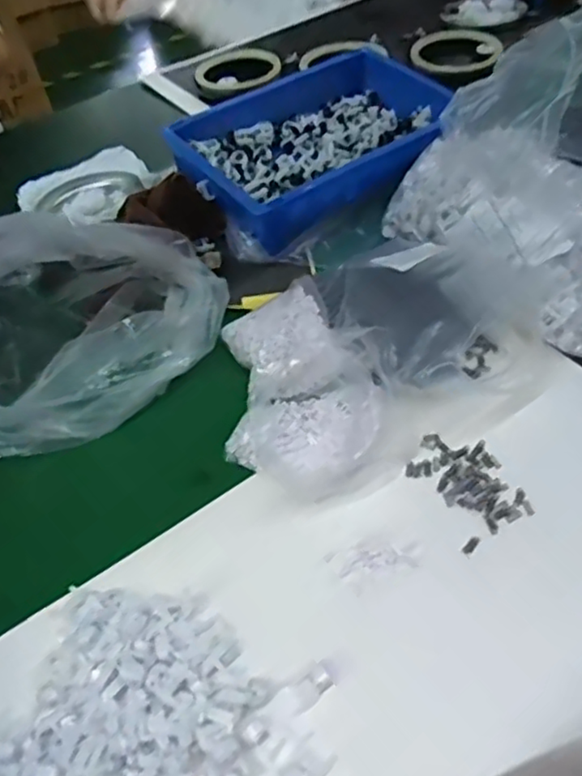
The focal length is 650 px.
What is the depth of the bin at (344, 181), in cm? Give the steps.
Edges: (223, 212), (442, 85)
Actual span ≈ 29.7 cm
Span in the image = sqrt((442 - 223)^2 + (212 - 85)^2) = 253 px
Depth = focal length * actual span / span in the image = 650 * 29.7 / 253 = 76.3 cm
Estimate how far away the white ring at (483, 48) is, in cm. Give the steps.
Edges: (409, 51), (502, 51)
Actual span ≈ 12.9 cm
Span in the image = 502 - 409 = 93 px
Depth = focal length * actual span / span in the image = 650 * 12.9 / 93 = 90.2 cm
